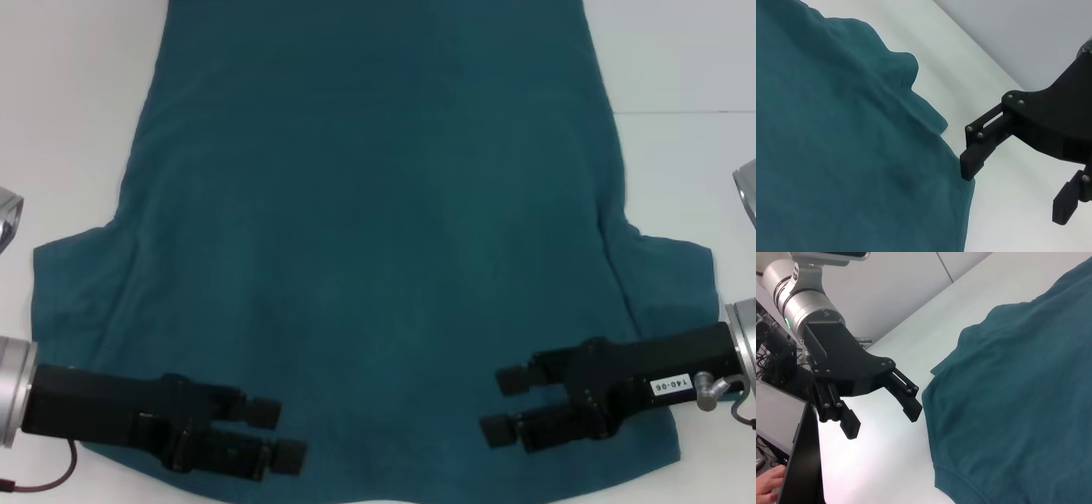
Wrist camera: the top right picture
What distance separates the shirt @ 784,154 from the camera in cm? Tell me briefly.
The camera is separated from the shirt @ 784,154 by 34.5 cm.
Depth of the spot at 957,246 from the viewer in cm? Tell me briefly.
In this image, the depth of the spot at 957,246 is roughly 40.2 cm.
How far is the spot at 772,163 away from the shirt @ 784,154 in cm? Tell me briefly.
The straight-line distance between the spot at 772,163 and the shirt @ 784,154 is 1.5 cm.
